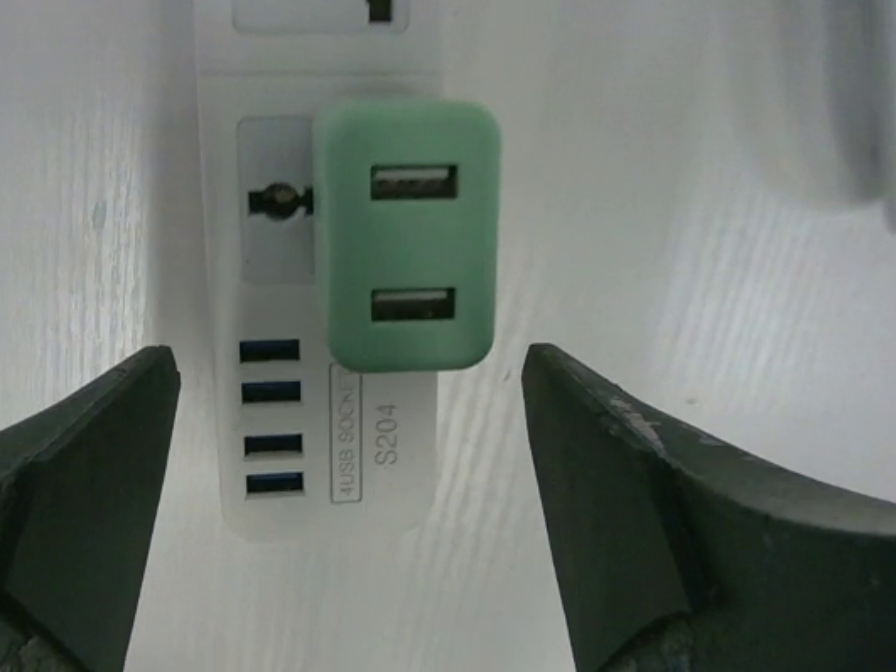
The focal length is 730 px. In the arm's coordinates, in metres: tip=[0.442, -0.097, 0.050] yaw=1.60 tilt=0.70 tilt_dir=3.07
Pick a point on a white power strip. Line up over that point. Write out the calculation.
White power strip: pixel (307, 455)
Going straight down, the gripper lands at: (346, 350)
Gap right in the picture ≈ -0.009 m
Gap up in the picture ≈ -0.024 m
Picture right, in the arm's axes = (cos(yaw), sin(yaw)) = (cos(1.60), sin(1.60)) = (-0.029, 1.000)
Picture up, in the arm's axes = (-sin(yaw), cos(yaw)) = (-1.000, -0.029)
Move = gap right · picture right + gap up · picture up = -0.009 · (-0.029, 1.000) + (-0.024) · (-1.000, -0.029) = (0.024, -0.008) m
Goal = tip + move = (0.442, -0.097) + (0.024, -0.008) = (0.466, -0.105) m
Length of the move = √(0.024² + (-0.008)²) = 0.025 m
Lined up before moving (within 0.02 m)? 0.025 ≥ 0.02, so no
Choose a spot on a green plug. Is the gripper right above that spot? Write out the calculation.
Green plug: pixel (409, 238)
Going straight down, the gripper lands at: (346, 350)
Gap right in the picture ≈ 0.006 m
Gap up in the picture ≈ 0.031 m
Picture right, in the arm's axes = (cos(yaw), sin(yaw)) = (cos(1.60), sin(1.60)) = (-0.029, 1.000)
Picture up, in the arm's axes = (-sin(yaw), cos(yaw)) = (-1.000, -0.029)
Move = gap right · picture right + gap up · picture up = 0.006 · (-0.029, 1.000) + 0.031 · (-1.000, -0.029) = (-0.031, 0.005) m
Goal = tip + move = (0.442, -0.097) + (-0.031, 0.005) = (0.411, -0.092) m
Length of the move = √((-0.031)² + 0.005²) = 0.031 m
Lined up (within 0.02 m)? 0.031 ≥ 0.02, so no
